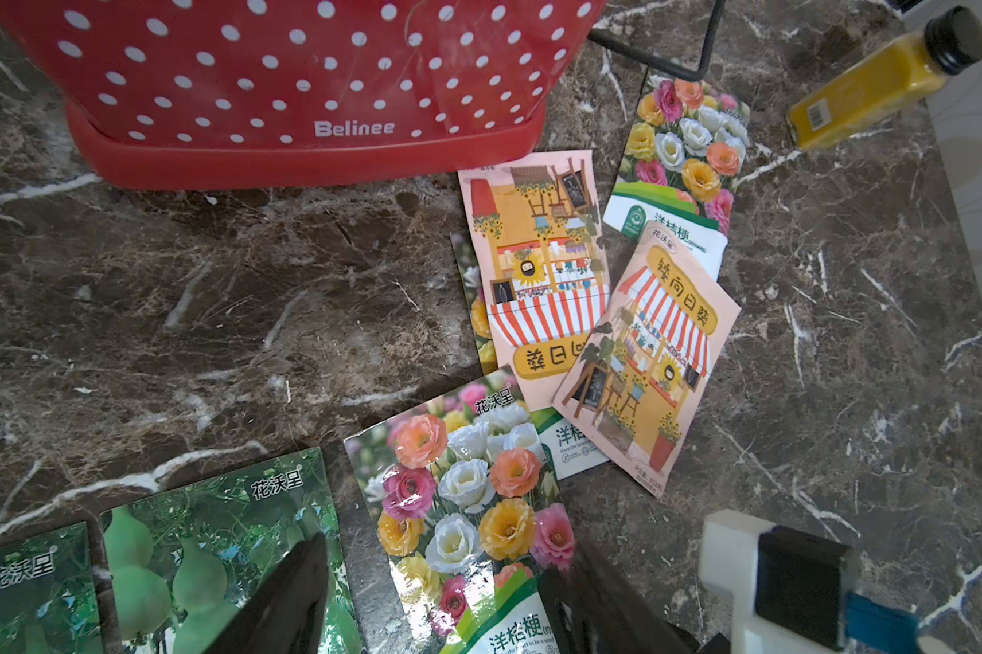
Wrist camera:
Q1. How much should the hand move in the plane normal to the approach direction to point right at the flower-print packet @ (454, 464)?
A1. Aligning the claw with the flower-print packet @ (454, 464) in the gripper frame takes 0.6cm to the right and 8.3cm down.

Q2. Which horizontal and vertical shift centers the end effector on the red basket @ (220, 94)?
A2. Pointing the fingers straight at the red basket calls for a shift of 9.9cm to the left and 10.3cm up.

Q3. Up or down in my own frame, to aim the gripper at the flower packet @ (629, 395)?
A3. In the end effector's frame, the vertical direction toward the flower packet @ (629, 395) is down.

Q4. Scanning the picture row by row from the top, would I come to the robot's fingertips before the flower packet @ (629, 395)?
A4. No.

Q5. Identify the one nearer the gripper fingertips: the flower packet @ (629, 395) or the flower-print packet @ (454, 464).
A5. Of the flower packet @ (629, 395) and the flower-print packet @ (454, 464), the one the claw is nearest to is the flower-print packet.

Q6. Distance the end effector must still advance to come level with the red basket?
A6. The forward offset of the red basket from the gripper's fingertips along the approach axis is 13.6cm.

